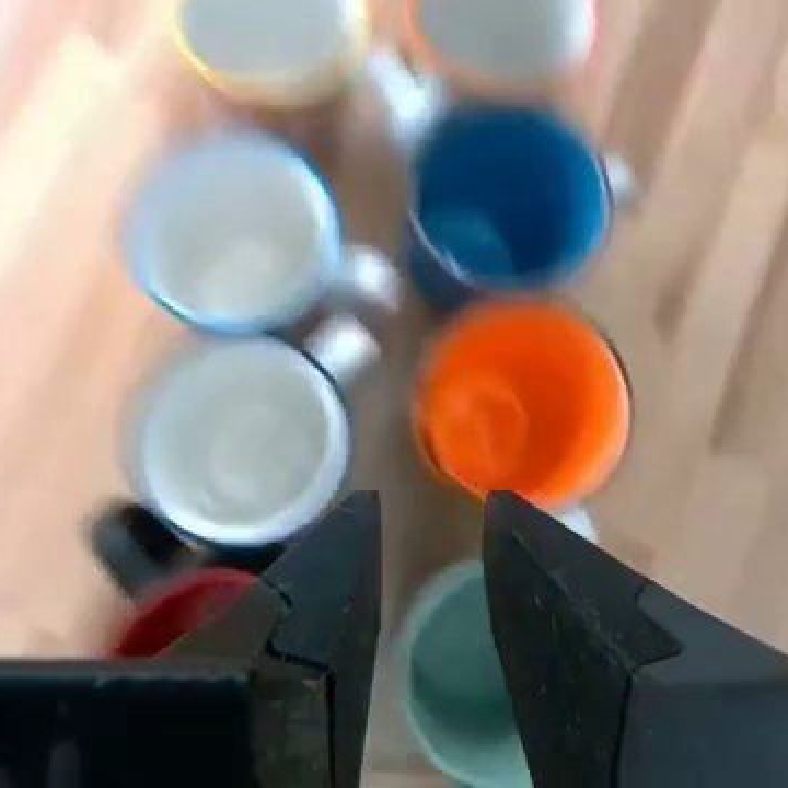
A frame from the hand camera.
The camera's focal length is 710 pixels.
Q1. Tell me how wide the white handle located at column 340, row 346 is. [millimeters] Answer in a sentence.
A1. Edge to edge, the white handle located at column 340, row 346 spans 26 mm.

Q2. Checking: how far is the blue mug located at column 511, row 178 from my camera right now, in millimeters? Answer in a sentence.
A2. From the lens, the blue mug located at column 511, row 178 is about 316 mm away.

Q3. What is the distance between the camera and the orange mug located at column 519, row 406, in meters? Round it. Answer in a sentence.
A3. The distance between the lens and the orange mug located at column 519, row 406 is 0.28 m.

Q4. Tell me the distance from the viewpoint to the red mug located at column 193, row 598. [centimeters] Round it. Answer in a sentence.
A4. The red mug located at column 193, row 598 has a depth from the camera of 26 cm.

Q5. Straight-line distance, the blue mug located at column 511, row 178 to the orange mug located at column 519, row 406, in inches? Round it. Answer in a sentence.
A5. A string stretched from the blue mug located at column 511, row 178 to the orange mug located at column 519, row 406 would measure 4 in.

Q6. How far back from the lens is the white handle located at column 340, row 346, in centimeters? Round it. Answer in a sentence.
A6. The distance between the lens and the white handle located at column 340, row 346 is 29 cm.

